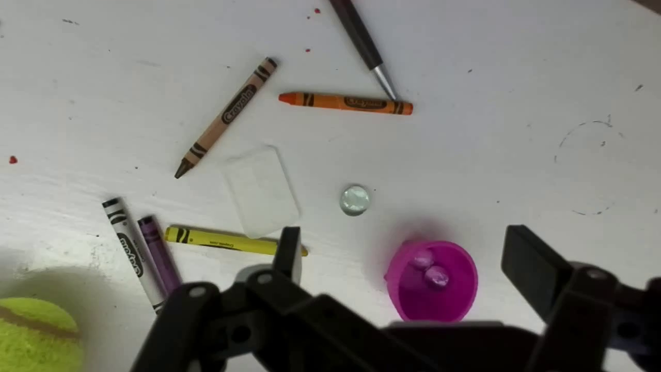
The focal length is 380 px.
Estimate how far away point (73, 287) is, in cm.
22.7
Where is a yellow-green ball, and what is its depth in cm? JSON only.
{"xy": [38, 344], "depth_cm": 18.1}
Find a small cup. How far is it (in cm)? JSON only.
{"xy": [432, 300], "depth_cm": 27.0}
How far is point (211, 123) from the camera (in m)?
0.235
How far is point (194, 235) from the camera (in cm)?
23.3
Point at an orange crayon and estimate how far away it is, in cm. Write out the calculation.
Position in the image: (330, 101)
Endpoints: (278, 97), (413, 108)
Apparent size = sqrt((413 - 278)**2 + (108 - 97)**2) = 135 px
True size ~ 9.1 cm
Depth = focal length * true size / apparent size = 380 * 9.1 / 135 = 25.6 cm
